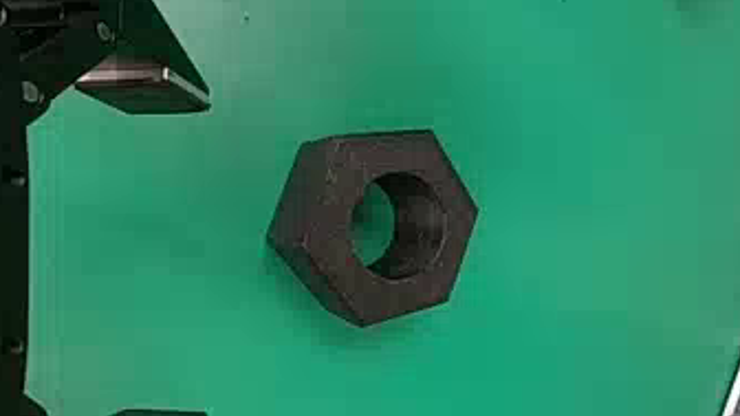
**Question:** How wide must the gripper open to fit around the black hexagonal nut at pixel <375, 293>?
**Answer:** Something like 0.098 metres.

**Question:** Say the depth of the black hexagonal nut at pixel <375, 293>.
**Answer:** Close to 0.216 metres.

